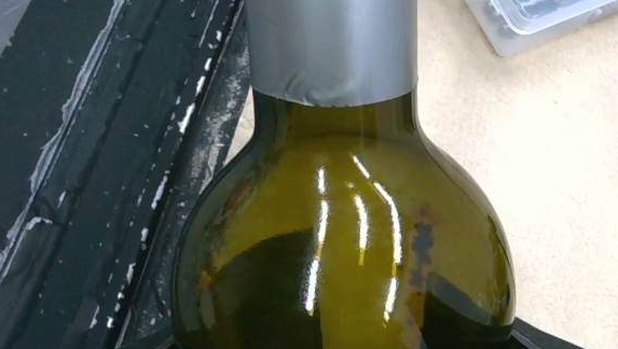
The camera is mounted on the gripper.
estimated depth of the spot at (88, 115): 10.8 in
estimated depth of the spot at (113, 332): 9.5 in
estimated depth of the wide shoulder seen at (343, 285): 2.9 in
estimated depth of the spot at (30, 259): 9.8 in
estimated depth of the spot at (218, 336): 3.1 in
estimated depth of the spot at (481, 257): 3.2 in
